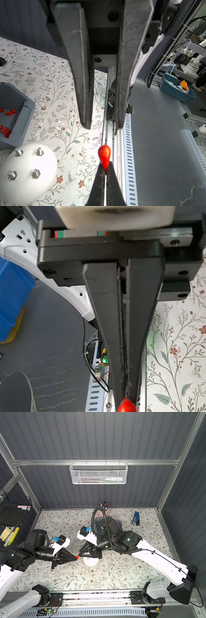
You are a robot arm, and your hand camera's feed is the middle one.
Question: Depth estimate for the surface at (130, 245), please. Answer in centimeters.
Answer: Close to 12.0 centimeters.

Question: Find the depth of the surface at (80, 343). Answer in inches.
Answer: Approximately 23.2 inches.

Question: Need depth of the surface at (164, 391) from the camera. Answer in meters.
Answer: Its depth is about 0.425 meters.

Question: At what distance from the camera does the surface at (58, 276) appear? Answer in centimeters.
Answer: The surface at (58, 276) sits about 14.7 centimeters away.

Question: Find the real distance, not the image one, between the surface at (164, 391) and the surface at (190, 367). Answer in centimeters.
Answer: roughly 6.6 centimeters

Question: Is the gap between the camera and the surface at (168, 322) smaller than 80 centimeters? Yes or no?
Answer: yes

